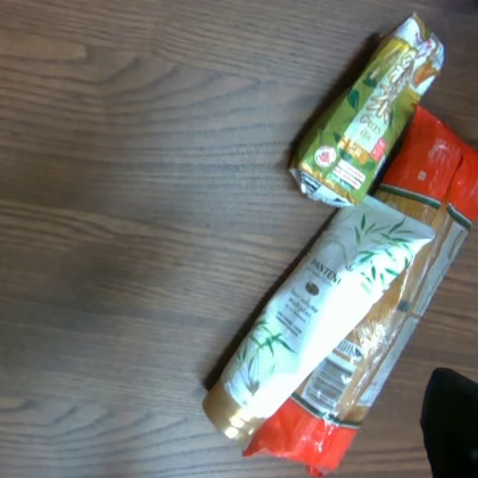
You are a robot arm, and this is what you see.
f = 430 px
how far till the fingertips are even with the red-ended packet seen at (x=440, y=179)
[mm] 225 millimeters
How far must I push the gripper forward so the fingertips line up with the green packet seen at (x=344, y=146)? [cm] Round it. 23 centimeters
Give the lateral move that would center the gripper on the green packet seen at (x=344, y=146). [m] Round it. right by 0.11 meters
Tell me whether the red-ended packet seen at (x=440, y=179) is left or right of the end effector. right
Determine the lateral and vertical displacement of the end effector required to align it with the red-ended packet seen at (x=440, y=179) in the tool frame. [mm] right by 180 millimeters, down by 24 millimeters
